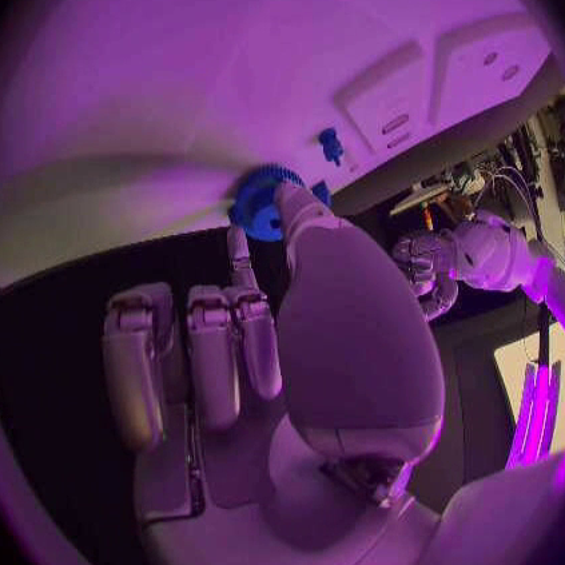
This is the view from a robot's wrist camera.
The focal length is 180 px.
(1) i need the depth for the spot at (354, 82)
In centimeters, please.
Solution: 6.4
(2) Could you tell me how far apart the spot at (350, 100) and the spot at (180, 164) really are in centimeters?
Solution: 9.5
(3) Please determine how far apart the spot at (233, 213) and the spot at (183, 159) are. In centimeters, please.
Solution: 8.4
